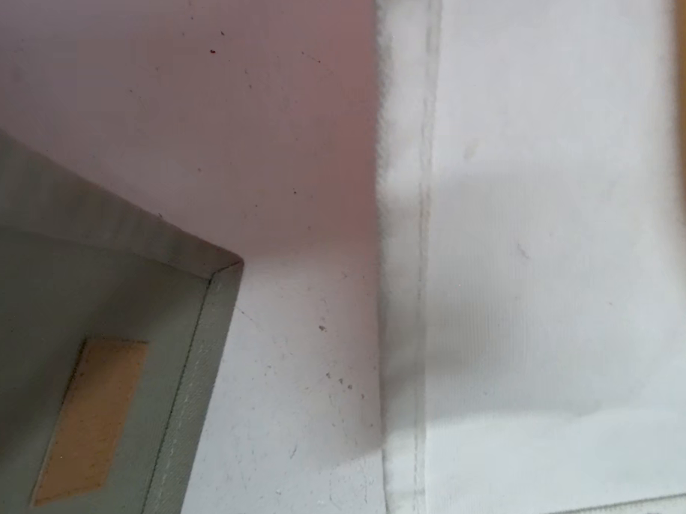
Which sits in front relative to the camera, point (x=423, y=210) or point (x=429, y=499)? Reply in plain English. Measured from the camera, the closer of point (x=423, y=210) and point (x=429, y=499) is point (x=423, y=210).
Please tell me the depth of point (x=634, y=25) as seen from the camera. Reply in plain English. The z-distance from the camera to point (x=634, y=25) is 8.1 centimetres.
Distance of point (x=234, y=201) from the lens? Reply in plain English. Point (x=234, y=201) appears at a camera distance of 24.6 centimetres.
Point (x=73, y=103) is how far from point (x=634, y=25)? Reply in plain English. The direct distance between point (x=634, y=25) and point (x=73, y=103) works out to 23.0 centimetres.
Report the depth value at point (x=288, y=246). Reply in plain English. Relative to the camera, point (x=288, y=246) sits at a depth of 24.6 centimetres.
